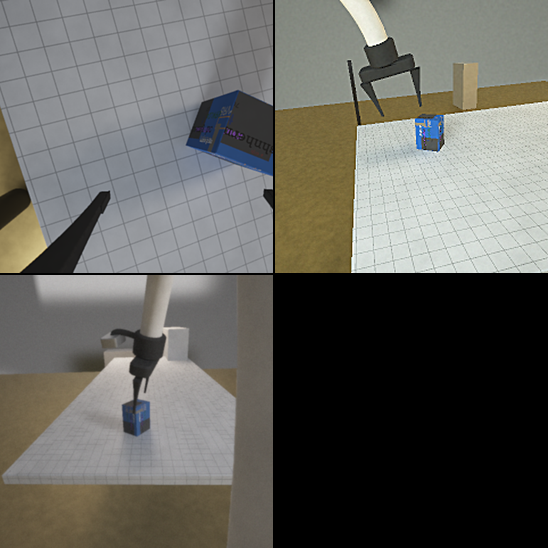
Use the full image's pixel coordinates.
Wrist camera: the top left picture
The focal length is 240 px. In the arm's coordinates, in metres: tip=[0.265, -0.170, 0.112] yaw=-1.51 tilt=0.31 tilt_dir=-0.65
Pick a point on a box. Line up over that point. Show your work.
Box: pixel (247, 133)
Spot straight below the gripper: (158, 164)
Gap right in the picture ≈ 0.065 m
Gap up in the picture ≈ 0.040 m
Picture right, in the arm's axes = (cos(yaw), sin(yaw)) = (cos(-1.51), sin(-1.51)) = (0.061, -0.998)
Picture up, in the arm's axes = (-sin(yaw), cos(yaw)) = (0.998, 0.061)
Move = gap right · picture right + gap up · picture up = 0.065 · (0.061, -0.998) + 0.040 · (0.998, 0.061) = (0.044, -0.062) m
Target = tip + move = (0.265, -0.170) + (0.044, -0.062) = (0.309, -0.232) m
Distance to move = √(0.044² + (-0.062)²) = 0.076 m
Lined up before the move (within 0.02 m)? 0.076 ≥ 0.02, so no
